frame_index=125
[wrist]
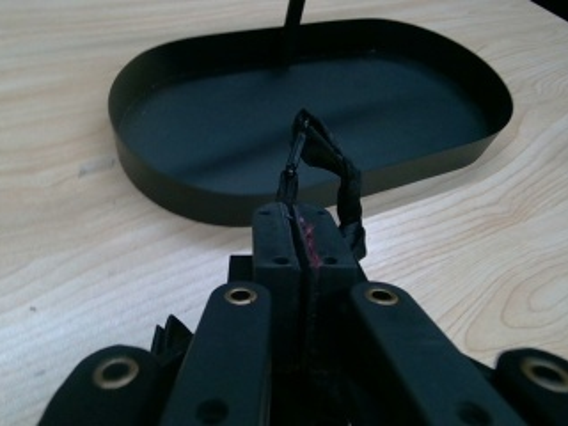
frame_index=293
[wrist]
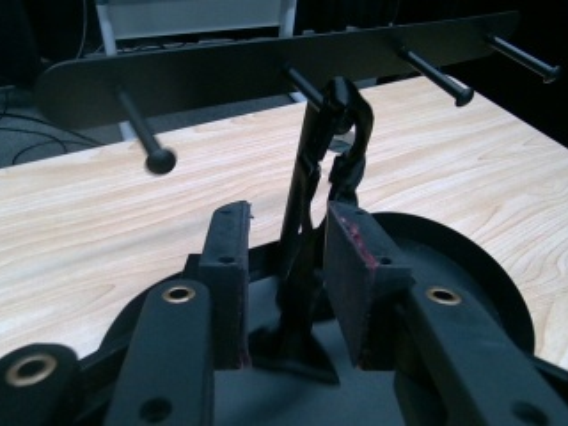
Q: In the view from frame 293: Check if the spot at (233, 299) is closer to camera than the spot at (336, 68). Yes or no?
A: yes
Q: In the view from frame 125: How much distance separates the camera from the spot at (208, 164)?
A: 9.5 inches
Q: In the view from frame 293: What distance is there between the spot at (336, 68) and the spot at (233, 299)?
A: 5.0 inches
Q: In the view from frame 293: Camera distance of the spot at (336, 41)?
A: 6.3 inches
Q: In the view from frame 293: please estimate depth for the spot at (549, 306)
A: 12.7 inches
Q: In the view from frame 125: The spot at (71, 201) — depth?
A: 8.2 inches
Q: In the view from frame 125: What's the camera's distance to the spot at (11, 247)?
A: 7.3 inches
